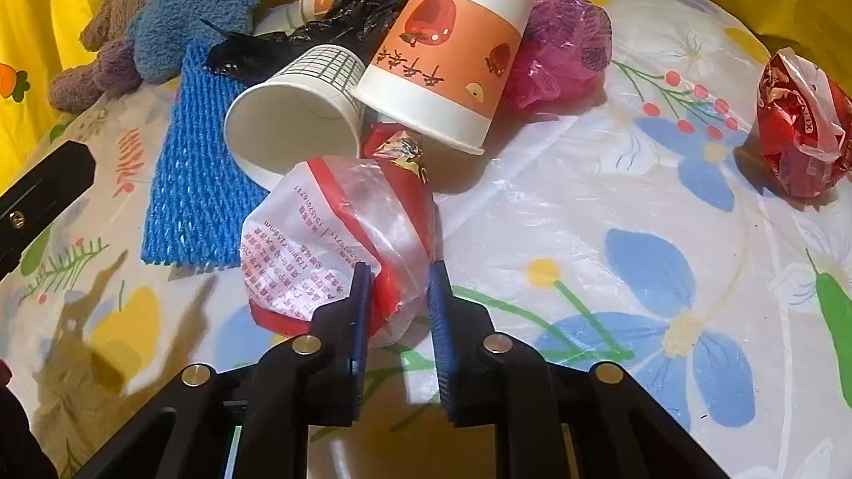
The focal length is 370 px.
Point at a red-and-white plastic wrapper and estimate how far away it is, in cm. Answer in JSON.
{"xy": [333, 214], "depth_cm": 11.7}
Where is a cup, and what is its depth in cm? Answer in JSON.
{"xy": [438, 70], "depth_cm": 14.2}
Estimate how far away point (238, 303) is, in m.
0.154
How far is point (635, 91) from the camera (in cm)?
19.9
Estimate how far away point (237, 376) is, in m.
0.071
